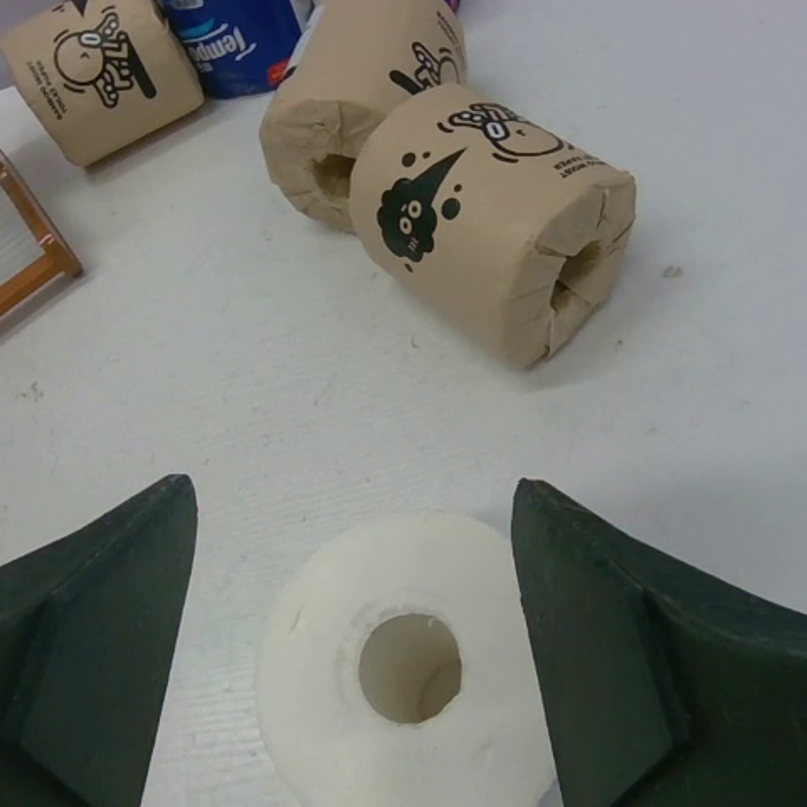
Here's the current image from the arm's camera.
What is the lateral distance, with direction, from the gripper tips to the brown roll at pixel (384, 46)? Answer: Right by 13 millimeters
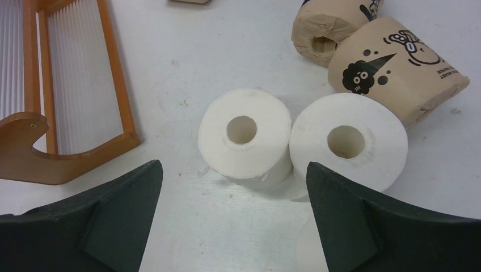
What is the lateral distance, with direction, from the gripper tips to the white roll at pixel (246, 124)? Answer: Right by 12 millimeters
